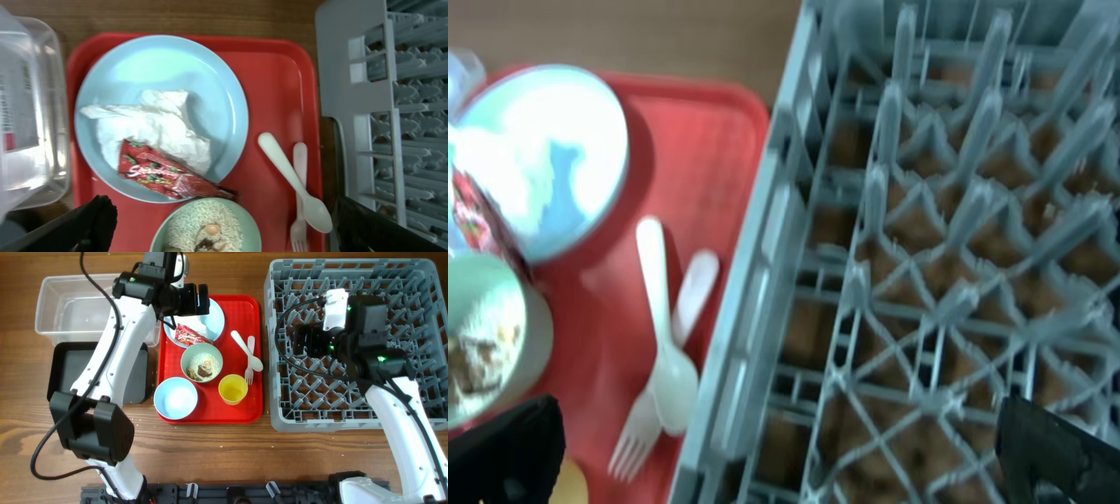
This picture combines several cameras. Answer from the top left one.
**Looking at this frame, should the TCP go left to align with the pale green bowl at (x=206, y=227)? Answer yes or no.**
Yes.

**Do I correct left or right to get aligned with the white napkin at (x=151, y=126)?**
Left.

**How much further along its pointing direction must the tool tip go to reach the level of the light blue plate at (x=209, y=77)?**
Roughly 20.7 centimetres.

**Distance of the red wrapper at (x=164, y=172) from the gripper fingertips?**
Roughly 15.9 centimetres.

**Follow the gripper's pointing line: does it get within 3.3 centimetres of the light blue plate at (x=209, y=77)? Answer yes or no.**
Yes.

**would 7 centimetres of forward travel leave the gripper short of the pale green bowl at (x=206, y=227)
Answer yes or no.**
Yes.

